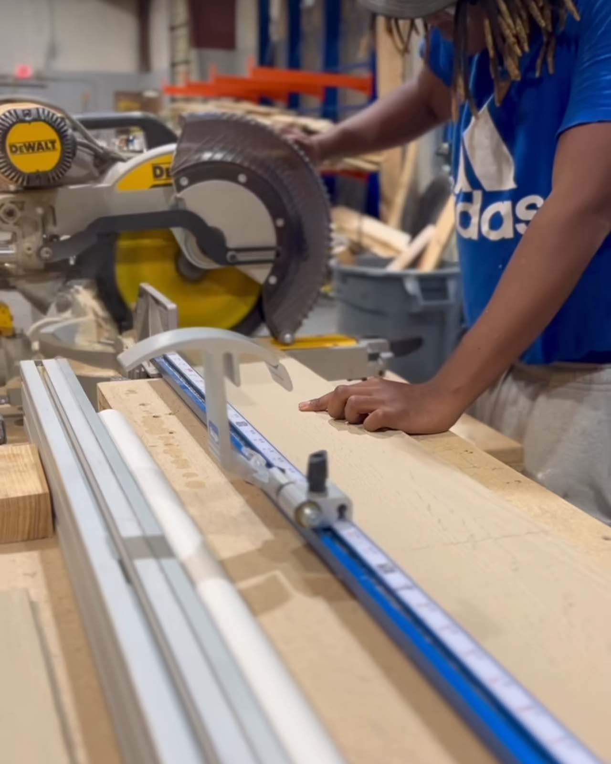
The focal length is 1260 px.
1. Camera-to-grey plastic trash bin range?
about 3.75 m
